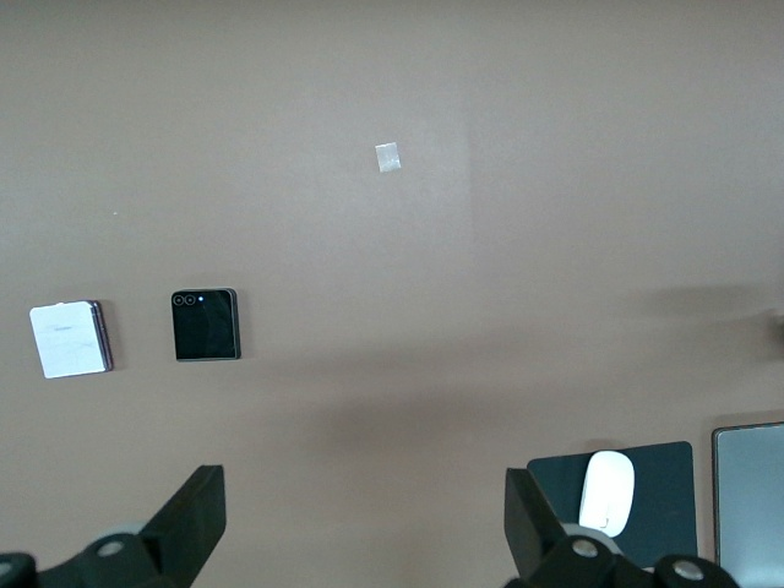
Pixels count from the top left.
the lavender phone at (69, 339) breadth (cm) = 8
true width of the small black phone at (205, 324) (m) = 0.08
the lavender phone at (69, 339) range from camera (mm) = 552
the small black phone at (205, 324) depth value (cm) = 56
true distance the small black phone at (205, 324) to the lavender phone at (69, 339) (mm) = 160
